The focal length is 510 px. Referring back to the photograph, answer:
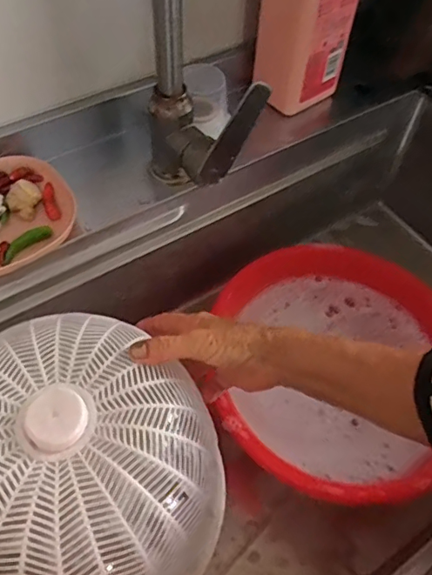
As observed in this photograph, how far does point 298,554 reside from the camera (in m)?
0.530

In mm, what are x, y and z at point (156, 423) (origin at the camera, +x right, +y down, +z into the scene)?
(-43, 96, 379)

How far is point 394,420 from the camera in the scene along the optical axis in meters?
0.373

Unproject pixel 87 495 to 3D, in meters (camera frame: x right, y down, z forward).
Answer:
(-0.084, 0.134, 0.346)

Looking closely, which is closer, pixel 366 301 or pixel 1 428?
pixel 1 428

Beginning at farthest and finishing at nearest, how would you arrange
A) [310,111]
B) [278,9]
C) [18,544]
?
[310,111]
[278,9]
[18,544]

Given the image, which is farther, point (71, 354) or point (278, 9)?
point (278, 9)

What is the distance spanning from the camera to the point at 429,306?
1.931 ft

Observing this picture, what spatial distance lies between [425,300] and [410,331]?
4.2 cm

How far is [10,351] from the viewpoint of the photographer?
1.315 ft

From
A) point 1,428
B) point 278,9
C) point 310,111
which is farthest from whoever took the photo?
point 310,111

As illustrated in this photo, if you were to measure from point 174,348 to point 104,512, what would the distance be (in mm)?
121

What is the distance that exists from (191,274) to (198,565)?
1.108ft

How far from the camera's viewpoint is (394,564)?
0.508 meters

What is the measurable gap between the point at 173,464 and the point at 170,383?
59mm

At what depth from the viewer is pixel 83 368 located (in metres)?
0.397

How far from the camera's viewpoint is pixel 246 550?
0.533 metres

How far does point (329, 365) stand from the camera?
388mm

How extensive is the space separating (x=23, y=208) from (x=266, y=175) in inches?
11.10

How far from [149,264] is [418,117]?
0.378 m

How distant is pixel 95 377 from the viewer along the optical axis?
1.291ft

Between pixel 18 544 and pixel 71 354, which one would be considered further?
pixel 71 354

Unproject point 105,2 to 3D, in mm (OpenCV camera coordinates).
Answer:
(-103, -266, 451)
